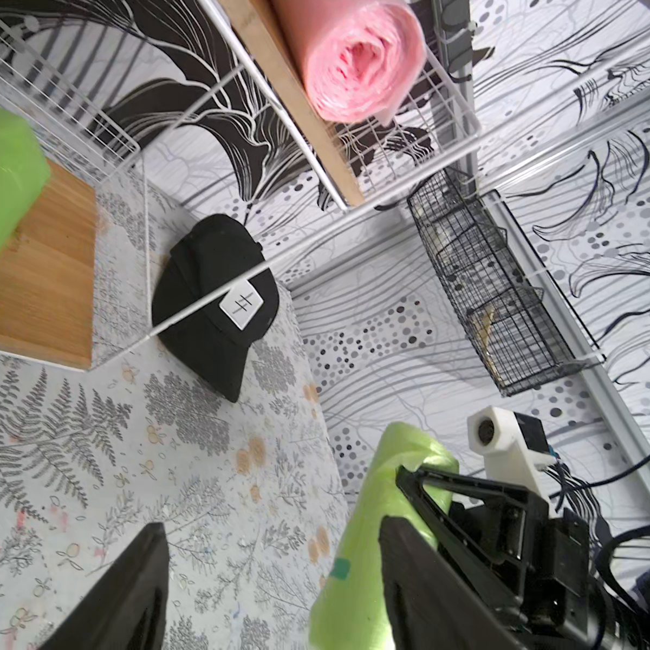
Q1. Which side would I find the black cap at (208, 339) on relative to my fingers, left or right?
A1. left

Q2. Please state the horizontal and vertical adjustment that aligns the gripper's axis with the teal sticker at (342, 565).
A2. right by 1.6 in, down by 5.0 in

Q3. How far is the pink roll at (357, 41) from my fingertips?
A3. 6.8 in

Q4. Quick one: depth of the teal sticker at (342, 565)?
A4. 8.5 in

